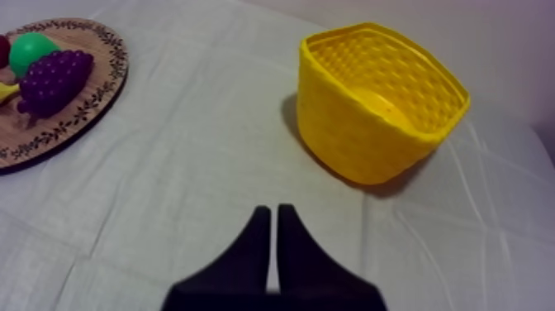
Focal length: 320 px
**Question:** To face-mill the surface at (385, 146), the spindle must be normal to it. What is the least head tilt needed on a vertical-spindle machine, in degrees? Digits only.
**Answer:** 82

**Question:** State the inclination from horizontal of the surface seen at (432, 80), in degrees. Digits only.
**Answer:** 83

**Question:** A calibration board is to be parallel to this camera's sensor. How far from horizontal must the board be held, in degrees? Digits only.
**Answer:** 42

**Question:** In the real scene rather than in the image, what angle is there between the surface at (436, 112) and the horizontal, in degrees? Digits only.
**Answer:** 76

